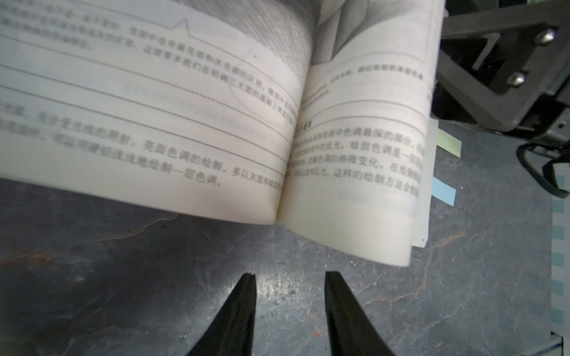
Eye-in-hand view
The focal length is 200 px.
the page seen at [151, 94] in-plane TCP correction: left: 54 millimetres / up: 78 millimetres
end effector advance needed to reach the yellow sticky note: 175 millimetres
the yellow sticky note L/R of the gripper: right
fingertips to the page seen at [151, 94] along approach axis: 22 millimetres
